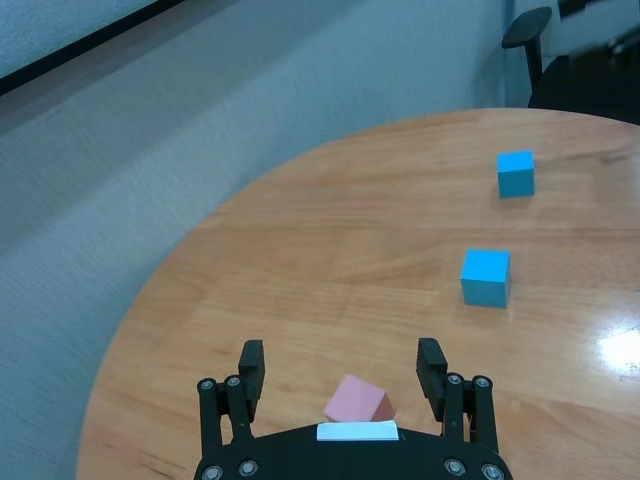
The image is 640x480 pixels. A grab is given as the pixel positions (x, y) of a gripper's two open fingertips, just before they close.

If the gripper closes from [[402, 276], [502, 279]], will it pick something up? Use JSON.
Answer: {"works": false, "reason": "finger_hits_object"}

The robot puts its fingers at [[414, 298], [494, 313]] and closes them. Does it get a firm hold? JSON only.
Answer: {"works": false, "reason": "finger_hits_object"}

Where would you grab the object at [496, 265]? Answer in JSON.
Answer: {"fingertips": [[453, 282], [526, 289]]}

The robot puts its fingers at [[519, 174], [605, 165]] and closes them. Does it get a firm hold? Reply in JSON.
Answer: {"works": false, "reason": "finger_hits_object"}

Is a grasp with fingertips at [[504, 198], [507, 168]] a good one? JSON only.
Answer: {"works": true}

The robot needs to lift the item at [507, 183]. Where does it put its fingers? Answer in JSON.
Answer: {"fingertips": [[486, 185], [546, 178]]}

